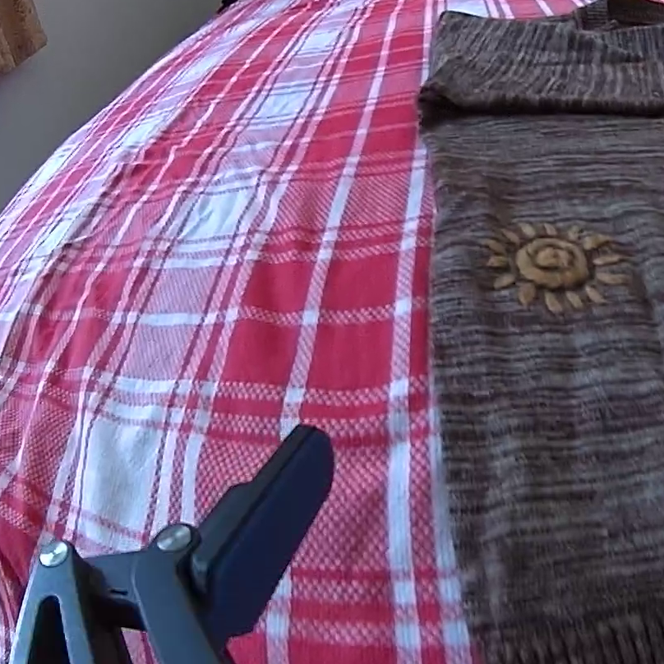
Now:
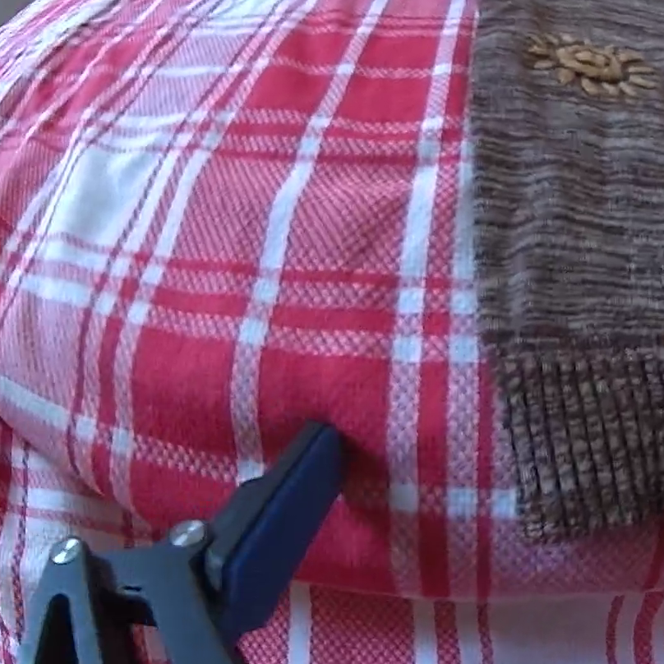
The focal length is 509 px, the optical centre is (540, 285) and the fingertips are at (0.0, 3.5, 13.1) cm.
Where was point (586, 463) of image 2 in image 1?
out of view
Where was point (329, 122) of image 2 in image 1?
[303, 395]
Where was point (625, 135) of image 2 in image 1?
[593, 364]
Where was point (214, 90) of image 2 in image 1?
[194, 350]
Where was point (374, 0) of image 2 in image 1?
[332, 204]
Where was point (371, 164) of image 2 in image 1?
[347, 447]
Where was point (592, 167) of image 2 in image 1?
[559, 420]
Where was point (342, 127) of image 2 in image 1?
[315, 402]
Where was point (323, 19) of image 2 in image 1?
[284, 241]
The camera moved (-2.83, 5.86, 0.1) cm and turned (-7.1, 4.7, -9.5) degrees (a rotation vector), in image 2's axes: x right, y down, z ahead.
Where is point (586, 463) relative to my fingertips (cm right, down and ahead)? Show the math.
Same point in image 1: out of view, so can't triangulate
Estimated depth ≈ 10.2 cm
Right of the camera ≈ 1.0 cm
Down from the camera ≈ 3.7 cm
From the fingertips = (right, down, depth) - fingertips = (1.0, 3.7, 10.2) - (0.0, 3.5, 13.1) = (1.0, 0.2, -2.9) cm
Between the fingers? maybe
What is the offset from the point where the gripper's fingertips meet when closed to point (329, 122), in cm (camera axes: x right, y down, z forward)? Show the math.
Same point in image 1: (303, 395)
Lens distortion: too large to triangulate
Estimated depth ≈ 15.5 cm
Right of the camera ≈ -7.1 cm
Down from the camera ≈ -5.5 cm
From the fingertips = (right, down, depth) - fingertips = (-7.1, -5.5, 15.5) - (0.0, 3.5, 13.1) = (-7.1, -9.0, 2.4) cm
Between the fingers? no
